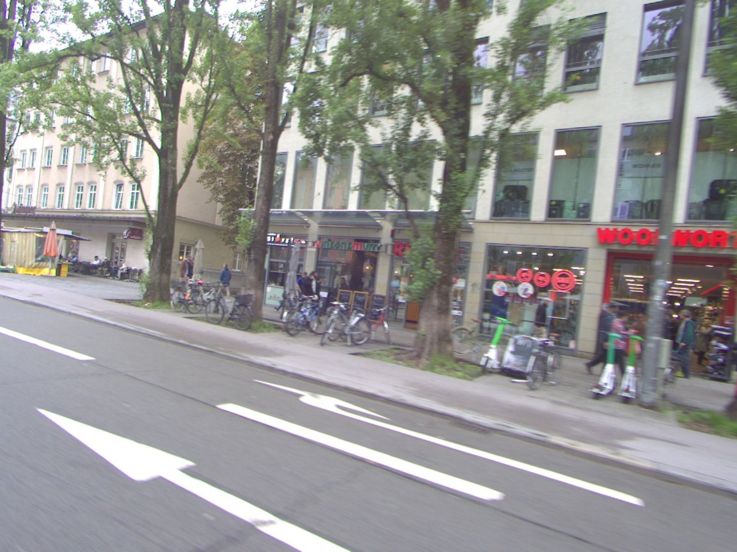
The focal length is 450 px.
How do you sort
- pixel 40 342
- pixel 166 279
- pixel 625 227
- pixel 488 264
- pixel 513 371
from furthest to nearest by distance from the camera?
1. pixel 488 264
2. pixel 166 279
3. pixel 625 227
4. pixel 513 371
5. pixel 40 342

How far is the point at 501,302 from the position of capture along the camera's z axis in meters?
16.5

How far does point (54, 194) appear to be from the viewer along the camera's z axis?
1320 inches

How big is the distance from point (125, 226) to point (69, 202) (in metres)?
8.51

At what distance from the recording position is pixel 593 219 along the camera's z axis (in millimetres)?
15063

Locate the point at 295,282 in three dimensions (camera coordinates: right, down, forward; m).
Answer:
(-2.50, 0.21, 15.47)

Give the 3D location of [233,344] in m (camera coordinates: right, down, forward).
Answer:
(-2.89, 1.41, 9.56)

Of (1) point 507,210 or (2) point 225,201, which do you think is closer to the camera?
(1) point 507,210

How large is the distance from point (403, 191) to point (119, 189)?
86.1ft

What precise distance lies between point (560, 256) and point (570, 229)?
73.6 inches

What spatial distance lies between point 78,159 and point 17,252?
12112 millimetres

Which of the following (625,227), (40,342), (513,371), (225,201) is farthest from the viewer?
(225,201)

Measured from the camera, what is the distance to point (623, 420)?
7.10 meters

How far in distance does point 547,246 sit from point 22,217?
36.5 meters

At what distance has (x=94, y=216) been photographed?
30.4 m

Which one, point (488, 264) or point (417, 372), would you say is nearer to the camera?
point (417, 372)

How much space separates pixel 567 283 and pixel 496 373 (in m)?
6.92

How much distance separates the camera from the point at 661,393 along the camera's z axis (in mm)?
8090

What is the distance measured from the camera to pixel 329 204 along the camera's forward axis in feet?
72.1

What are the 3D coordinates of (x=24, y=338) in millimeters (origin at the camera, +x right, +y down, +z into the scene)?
(-5731, 1004, 7266)

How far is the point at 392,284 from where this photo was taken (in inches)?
733

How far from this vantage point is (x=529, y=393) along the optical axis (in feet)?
26.7
